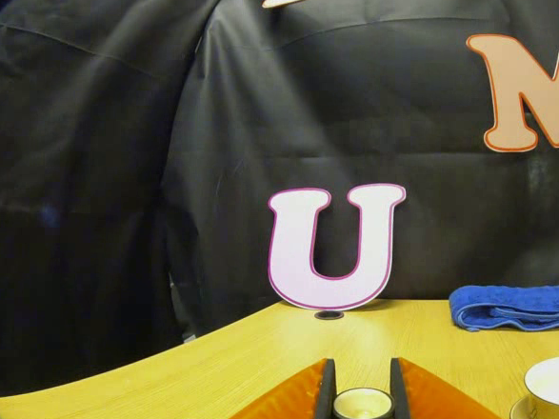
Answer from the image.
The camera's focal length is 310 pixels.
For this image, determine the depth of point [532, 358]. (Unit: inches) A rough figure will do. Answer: It's roughly 10 inches from the lens.
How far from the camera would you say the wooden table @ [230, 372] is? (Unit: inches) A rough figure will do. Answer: That's 13 inches.
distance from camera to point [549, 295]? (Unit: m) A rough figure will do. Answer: I'd say 0.41 metres.
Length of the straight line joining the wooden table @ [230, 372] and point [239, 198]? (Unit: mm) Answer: ~565 millimetres
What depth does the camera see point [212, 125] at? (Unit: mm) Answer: Maybe 882 millimetres.
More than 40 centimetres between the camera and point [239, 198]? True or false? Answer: true
